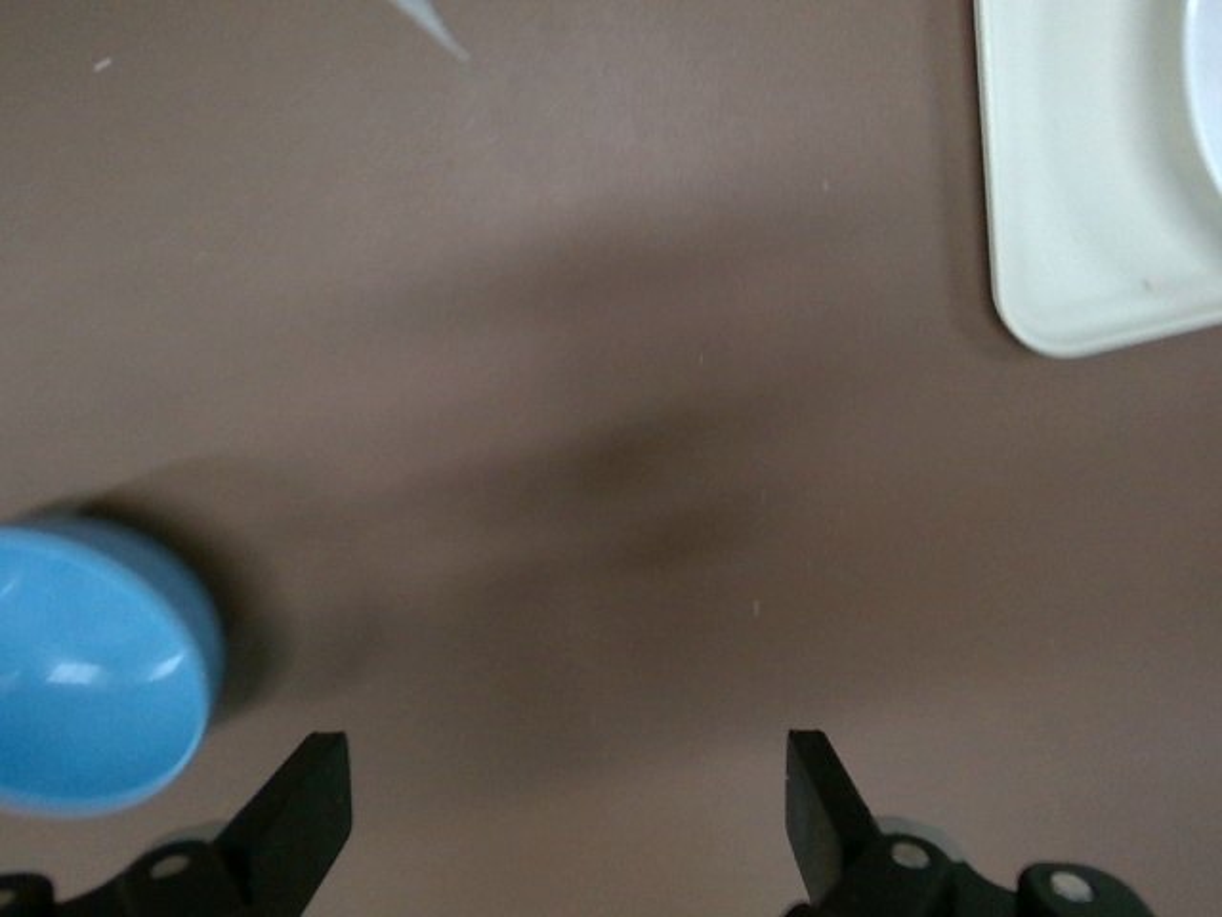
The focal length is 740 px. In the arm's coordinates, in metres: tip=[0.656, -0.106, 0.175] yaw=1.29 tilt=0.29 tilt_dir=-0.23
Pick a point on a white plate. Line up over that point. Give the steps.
White plate: at (1104, 201)
Going straight down, the gripper lands at: (586, 460)
Gap right in the image ≈ 0.212 m
Gap up in the image ≈ 0.106 m
Image right, in the arm's axes = (cos(yaw), sin(yaw)) = (cos(1.29), sin(1.29)) = (0.277, 0.961)
Image up, in the arm's axes = (-sin(yaw), cos(yaw)) = (-0.961, 0.277)
Move = gap right · image right + gap up · image up = 0.212 · (0.277, 0.961) + 0.106 · (-0.961, 0.277) = (-0.043, 0.233) m
Goal = tip + move = (0.656, -0.106) + (-0.043, 0.233) = (0.613, 0.127) m
Distance to move = √((-0.043)² + 0.233²) = 0.237 m
Lined up to begin with (within 0.02 m)? 0.237 ≥ 0.02, so no
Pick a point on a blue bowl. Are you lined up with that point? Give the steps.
Blue bowl: at (111, 648)
Going straight down, the gripper lands at: (586, 460)
Gap right in the image ≈ -0.225 m
Gap up in the image ≈ -0.085 m
Image right, in the arm's axes = (cos(yaw), sin(yaw)) = (cos(1.29), sin(1.29)) = (0.277, 0.961)
Image up, in the arm's axes = (-sin(yaw), cos(yaw)) = (-0.961, 0.277)
Move = gap right · image right + gap up · image up = -0.225 · (0.277, 0.961) + (-0.085) · (-0.961, 0.277) = (0.019, -0.240) m
Goal = tip + move = (0.656, -0.106) + (0.019, -0.240) = (0.675, -0.346) m
Distance to move = √(0.019² + (-0.240)²) = 0.241 m
Lined up (within 0.02 m)? 0.241 ≥ 0.02, so no
